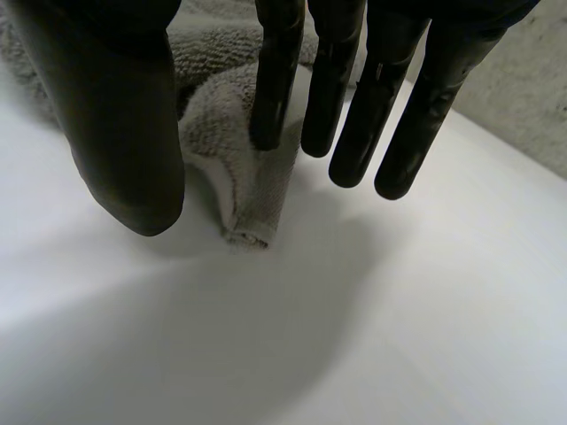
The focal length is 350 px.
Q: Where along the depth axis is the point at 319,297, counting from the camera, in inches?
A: 9.7 in
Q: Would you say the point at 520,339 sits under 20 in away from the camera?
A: yep
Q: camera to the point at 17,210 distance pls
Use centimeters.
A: 23.8 cm
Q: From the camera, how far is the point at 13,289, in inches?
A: 8.0 in
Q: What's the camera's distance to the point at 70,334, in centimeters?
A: 19.4 cm
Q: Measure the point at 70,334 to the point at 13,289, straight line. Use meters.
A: 0.046 m
